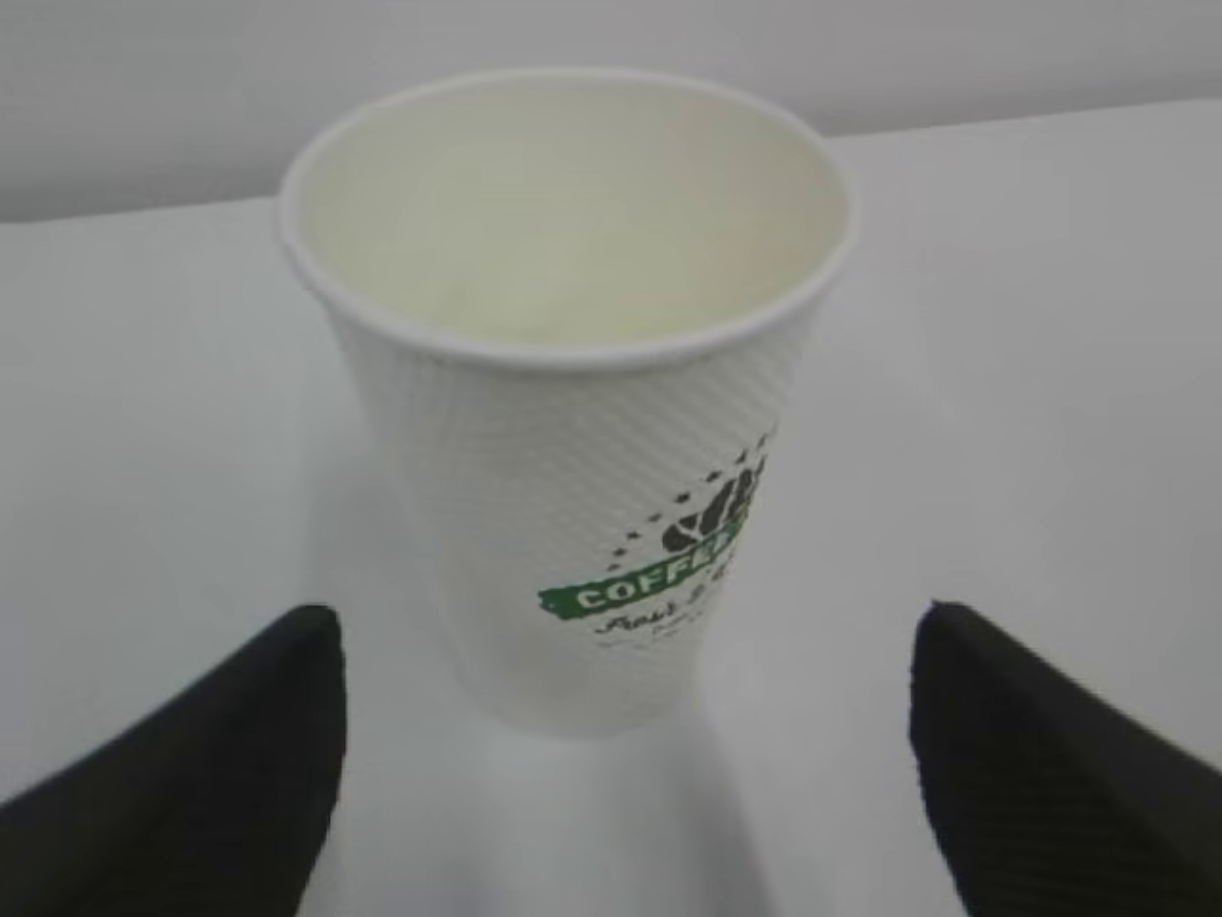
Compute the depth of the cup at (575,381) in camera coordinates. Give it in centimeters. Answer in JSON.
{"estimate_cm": 11.2}

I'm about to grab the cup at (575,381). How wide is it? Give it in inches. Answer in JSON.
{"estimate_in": 2.8}

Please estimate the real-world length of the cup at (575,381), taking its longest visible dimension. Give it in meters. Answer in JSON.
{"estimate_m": 0.101}

